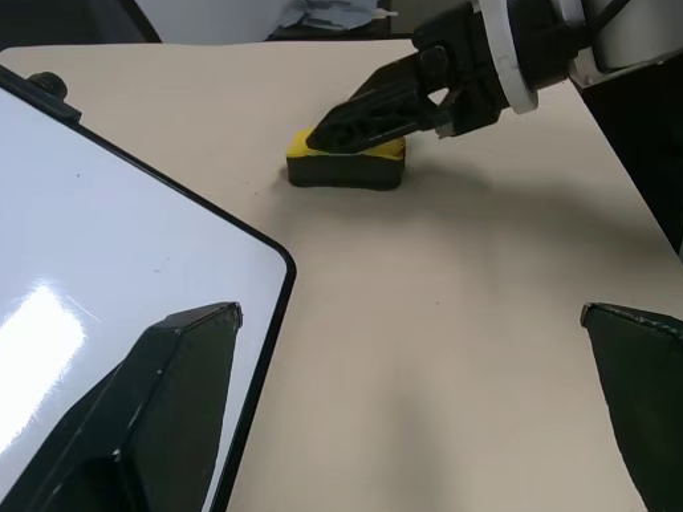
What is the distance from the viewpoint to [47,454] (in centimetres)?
5.9

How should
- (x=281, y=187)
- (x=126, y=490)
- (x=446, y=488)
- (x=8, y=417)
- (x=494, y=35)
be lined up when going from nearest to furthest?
(x=126, y=490) < (x=8, y=417) < (x=446, y=488) < (x=494, y=35) < (x=281, y=187)

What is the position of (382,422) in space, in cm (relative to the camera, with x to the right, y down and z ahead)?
(1.5, 6.0, 18.7)

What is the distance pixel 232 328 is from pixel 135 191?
11.7cm

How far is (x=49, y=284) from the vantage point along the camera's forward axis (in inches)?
5.86

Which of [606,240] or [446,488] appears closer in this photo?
[446,488]

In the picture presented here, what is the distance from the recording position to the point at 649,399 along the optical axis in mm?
77

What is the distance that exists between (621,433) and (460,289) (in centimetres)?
15.7

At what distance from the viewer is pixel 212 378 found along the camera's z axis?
0.284ft

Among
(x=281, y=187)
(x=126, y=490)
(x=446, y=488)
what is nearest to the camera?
(x=126, y=490)

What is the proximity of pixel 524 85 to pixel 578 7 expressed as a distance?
39mm

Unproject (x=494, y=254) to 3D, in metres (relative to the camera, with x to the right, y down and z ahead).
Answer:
(0.077, -0.001, 0.261)

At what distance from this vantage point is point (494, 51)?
0.795 feet

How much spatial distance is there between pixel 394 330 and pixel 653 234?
154 millimetres

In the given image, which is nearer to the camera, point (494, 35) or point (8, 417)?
point (8, 417)

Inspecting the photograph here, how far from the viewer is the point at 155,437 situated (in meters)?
0.064

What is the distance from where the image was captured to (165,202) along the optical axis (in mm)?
204

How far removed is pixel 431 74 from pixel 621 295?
140mm

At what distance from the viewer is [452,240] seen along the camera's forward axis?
0.271 meters

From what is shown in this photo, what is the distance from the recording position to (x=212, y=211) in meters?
0.225

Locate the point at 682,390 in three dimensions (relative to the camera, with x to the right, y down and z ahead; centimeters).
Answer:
(4.7, 1.9, 6.9)

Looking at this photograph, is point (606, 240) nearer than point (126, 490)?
No

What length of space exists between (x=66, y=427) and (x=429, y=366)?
6.32 inches
